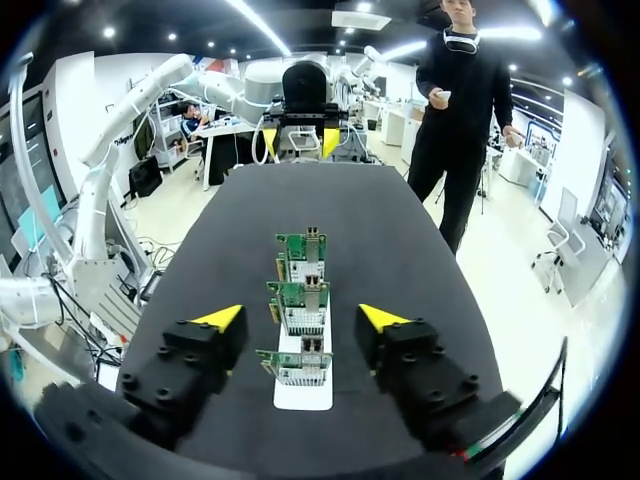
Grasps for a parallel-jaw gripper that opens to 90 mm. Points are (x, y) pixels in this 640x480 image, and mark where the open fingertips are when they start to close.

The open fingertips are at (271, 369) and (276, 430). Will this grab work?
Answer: No

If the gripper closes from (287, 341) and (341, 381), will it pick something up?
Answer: Yes

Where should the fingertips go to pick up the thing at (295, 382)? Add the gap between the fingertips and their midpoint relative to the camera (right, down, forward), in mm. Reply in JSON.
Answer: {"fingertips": [[288, 332], [307, 389]], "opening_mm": 62, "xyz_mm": [-10, 116, 169]}

